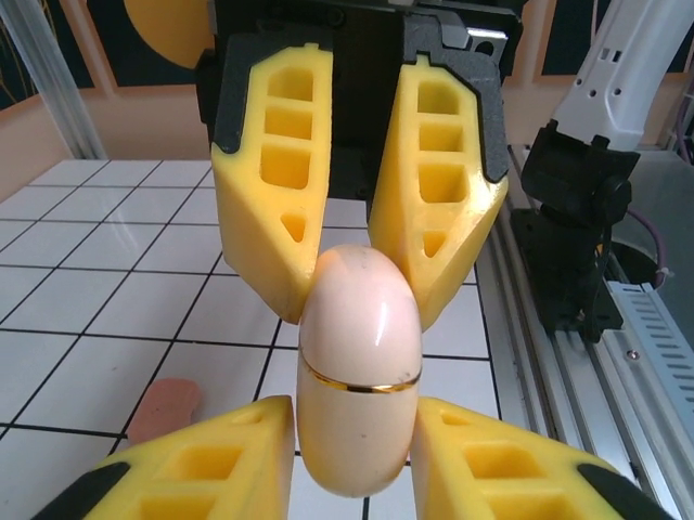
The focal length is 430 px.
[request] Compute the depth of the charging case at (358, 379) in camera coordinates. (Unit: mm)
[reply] 71 millimetres
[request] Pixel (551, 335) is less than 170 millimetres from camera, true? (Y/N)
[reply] N
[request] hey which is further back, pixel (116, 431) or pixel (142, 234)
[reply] Pixel (142, 234)
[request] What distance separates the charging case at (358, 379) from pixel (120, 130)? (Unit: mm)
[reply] 874 millimetres
